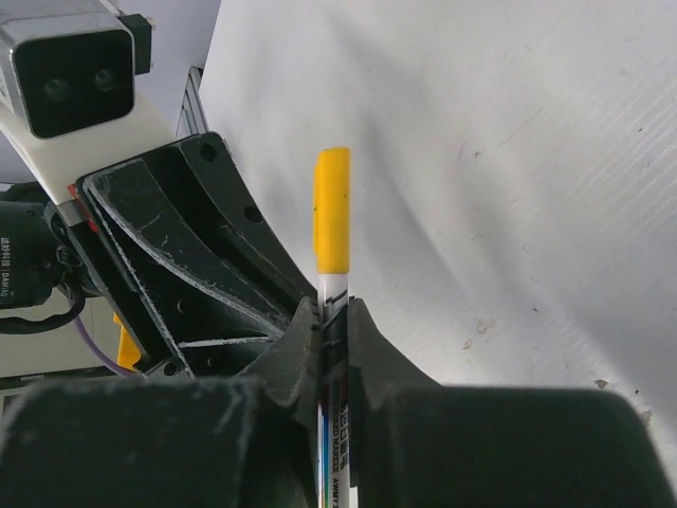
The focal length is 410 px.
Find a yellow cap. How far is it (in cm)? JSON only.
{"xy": [332, 169], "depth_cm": 13.7}
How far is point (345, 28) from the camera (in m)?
0.29
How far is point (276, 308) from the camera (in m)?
0.15
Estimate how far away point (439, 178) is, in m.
0.21
